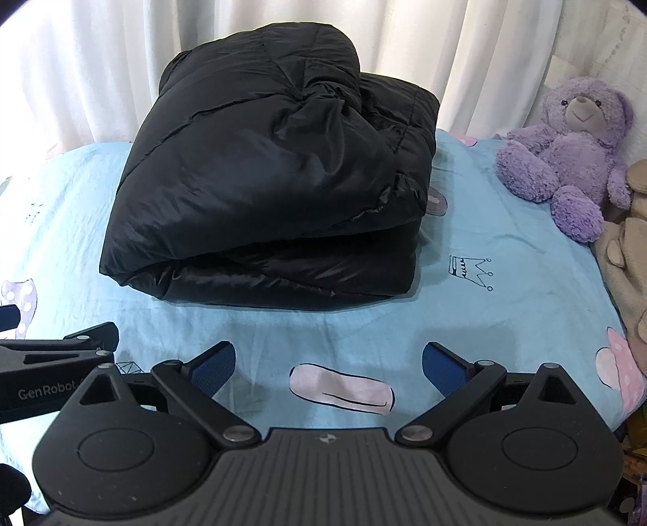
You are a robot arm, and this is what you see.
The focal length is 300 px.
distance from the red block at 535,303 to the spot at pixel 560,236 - not in frame
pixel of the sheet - 485,291
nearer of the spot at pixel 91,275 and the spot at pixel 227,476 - the spot at pixel 227,476
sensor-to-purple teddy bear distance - 14.9 in
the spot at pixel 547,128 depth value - 16.2 in
